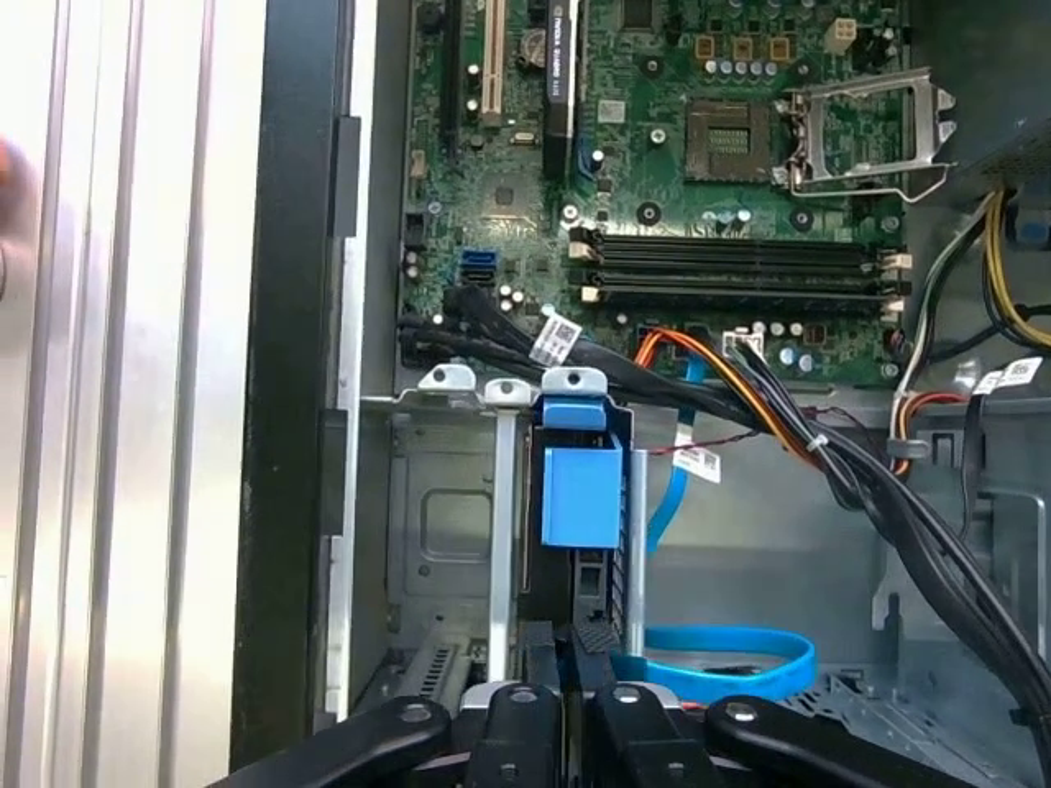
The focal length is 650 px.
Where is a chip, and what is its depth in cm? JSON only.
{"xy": [728, 132], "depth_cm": 31.9}
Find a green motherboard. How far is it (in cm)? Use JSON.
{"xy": [669, 73], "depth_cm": 32.1}
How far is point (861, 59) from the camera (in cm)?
31.8
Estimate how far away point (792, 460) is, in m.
0.333
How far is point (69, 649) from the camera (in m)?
0.330
